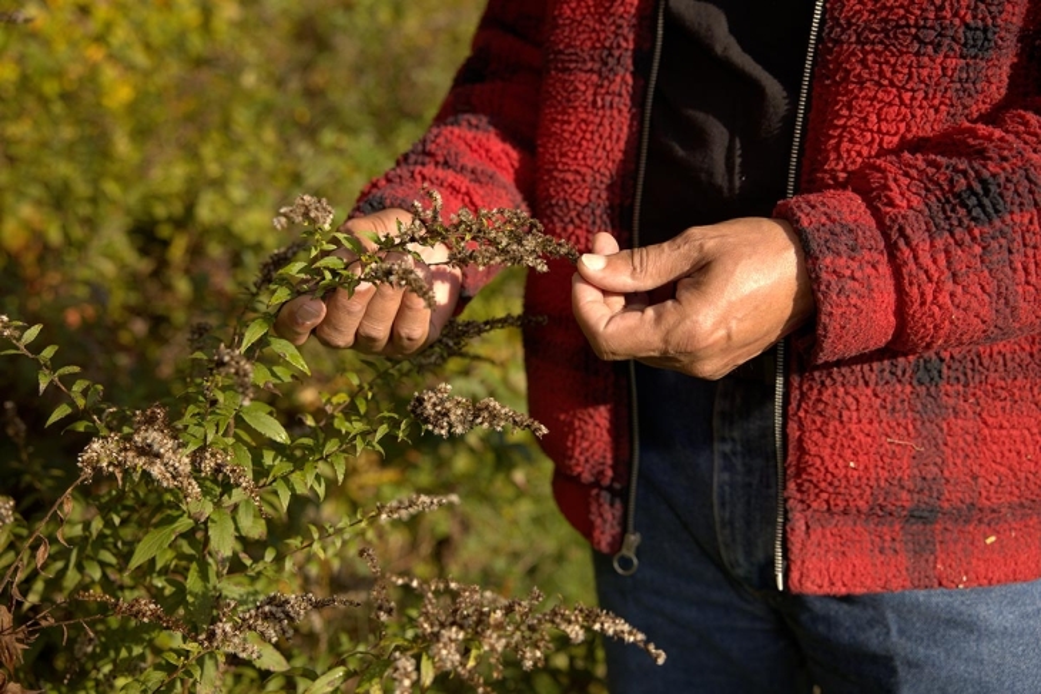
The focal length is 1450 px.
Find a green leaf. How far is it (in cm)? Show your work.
Position in the image: (157, 540)
Endpoints: (127, 566), (190, 519)
Apparent span = √((190 - 127)² + (566 - 519)²) = 79 px
Real span ≈ 5.4 cm
Distance = focal length · real span / apparent span = 1450 · 5.4 / 79 = 99.1 cm
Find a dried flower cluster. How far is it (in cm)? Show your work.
Position in the image: (228, 624)
Endpoints: (77, 596), (357, 604)
Apparent span = √((357 - 77)² + (604 - 596)²) = 280 px
Real span ≈ 18.9 cm
Distance = focal length · real span / apparent span = 1450 · 18.9 / 280 = 97.9 cm
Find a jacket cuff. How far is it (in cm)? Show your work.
Position in the image: (844, 274)
Endpoints: (824, 193), (863, 352)
Apparent span = √((863 - 824)² + (352 - 193)²) = 164 px
Real span ≈ 11.1 cm
Distance = focal length · real span / apparent span = 1450 · 11.1 / 164 = 98.1 cm
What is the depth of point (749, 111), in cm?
108.1
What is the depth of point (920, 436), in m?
1.06
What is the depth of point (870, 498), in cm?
108.3
